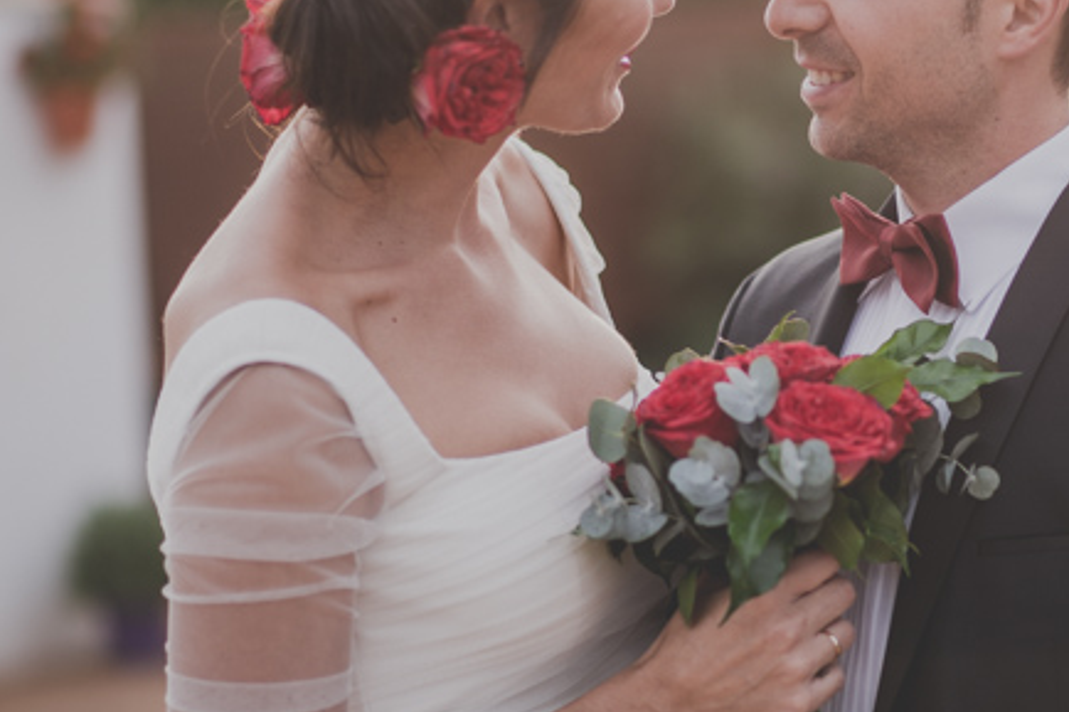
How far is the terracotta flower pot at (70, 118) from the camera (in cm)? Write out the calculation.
Endpoints: (66, 83), (66, 154)
True size ≈ 29.3 cm
Size in the image = 154 - 83 = 71 px
Focal length ≈ 1920 px
Depth = focal length * true size / size in the image = 1920 * 29.3 / 71 = 792.3 cm
